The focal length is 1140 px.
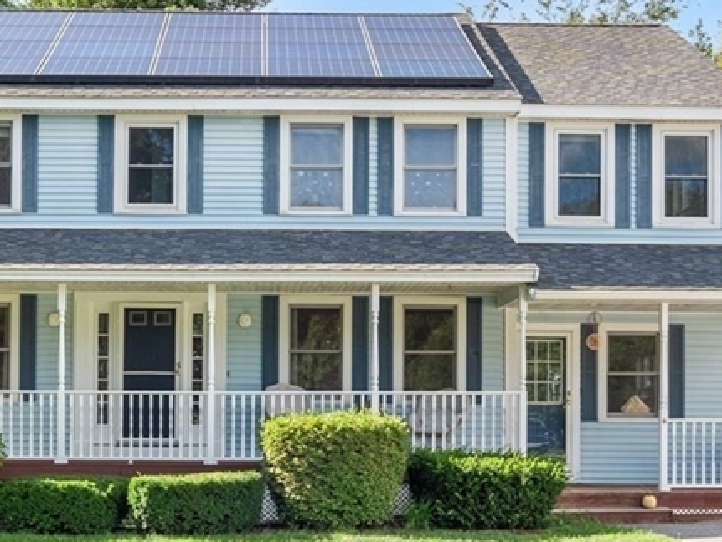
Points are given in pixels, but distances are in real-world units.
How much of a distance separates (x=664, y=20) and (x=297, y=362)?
764 inches

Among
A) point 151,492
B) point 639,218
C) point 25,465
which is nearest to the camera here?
point 151,492

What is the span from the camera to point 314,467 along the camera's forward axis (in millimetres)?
12693

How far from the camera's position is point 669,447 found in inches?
603

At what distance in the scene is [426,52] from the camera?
17710 millimetres

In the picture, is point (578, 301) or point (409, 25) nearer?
point (578, 301)

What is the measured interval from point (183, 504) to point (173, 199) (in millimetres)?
5505

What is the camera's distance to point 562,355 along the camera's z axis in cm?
1677

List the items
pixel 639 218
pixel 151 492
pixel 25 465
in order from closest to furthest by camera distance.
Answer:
pixel 151 492, pixel 25 465, pixel 639 218

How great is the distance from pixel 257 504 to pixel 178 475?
95cm

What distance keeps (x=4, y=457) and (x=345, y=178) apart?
6.22m

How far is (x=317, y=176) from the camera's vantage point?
16438 mm

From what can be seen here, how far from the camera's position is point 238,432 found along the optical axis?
14.9 metres

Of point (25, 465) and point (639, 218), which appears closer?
point (25, 465)

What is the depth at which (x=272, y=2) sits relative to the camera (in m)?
29.2

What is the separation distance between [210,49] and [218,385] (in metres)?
5.38

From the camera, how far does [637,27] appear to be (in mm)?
20586

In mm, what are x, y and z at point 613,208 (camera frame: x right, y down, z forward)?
(3711, -927, 17202)

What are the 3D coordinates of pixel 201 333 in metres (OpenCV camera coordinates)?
(-2.30, 0.91, 16.24)

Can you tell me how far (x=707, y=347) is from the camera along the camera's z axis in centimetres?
1696

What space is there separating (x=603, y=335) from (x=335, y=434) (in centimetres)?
553

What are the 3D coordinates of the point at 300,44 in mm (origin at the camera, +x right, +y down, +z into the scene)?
(-964, -3575, 17897)
